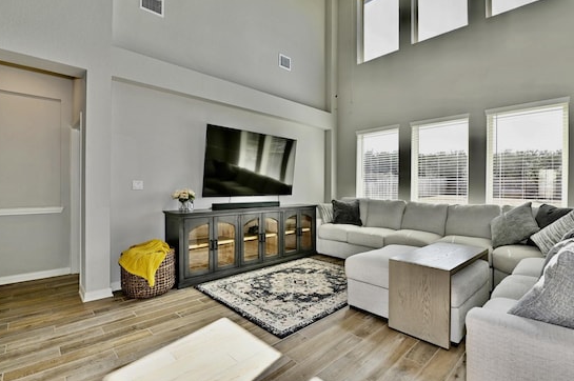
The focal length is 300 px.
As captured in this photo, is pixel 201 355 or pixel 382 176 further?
pixel 382 176

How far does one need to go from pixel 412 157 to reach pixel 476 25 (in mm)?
2046

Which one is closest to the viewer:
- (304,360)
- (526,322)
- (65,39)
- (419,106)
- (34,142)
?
(526,322)

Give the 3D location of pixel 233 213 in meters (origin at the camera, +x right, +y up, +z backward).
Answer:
(-0.70, -0.29, -3.92)

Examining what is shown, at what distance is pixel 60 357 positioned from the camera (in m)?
2.12

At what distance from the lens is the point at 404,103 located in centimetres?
507

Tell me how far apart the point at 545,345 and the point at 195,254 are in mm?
3214

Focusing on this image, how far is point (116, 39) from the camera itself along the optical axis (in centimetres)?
348

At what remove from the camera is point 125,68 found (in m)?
3.35

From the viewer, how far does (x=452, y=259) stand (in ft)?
8.22

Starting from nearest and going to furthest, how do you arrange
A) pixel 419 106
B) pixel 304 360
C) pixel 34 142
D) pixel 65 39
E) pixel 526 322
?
pixel 526 322 < pixel 304 360 < pixel 65 39 < pixel 34 142 < pixel 419 106

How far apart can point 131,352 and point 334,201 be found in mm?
3661

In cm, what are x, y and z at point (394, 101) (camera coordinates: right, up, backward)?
(186, 154, -519)

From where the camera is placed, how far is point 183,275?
3.48 meters

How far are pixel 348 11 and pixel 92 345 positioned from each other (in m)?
6.46

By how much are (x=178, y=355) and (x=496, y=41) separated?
5.26 metres

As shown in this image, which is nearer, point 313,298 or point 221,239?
point 313,298

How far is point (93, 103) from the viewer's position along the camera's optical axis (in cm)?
311

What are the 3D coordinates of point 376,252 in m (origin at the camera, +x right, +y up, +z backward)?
(0.90, -0.62, -3.03)

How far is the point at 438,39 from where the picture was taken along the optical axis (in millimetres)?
4693

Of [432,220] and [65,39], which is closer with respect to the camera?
[65,39]

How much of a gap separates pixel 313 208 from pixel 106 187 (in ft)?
9.90

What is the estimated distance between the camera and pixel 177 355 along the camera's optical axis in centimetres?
211
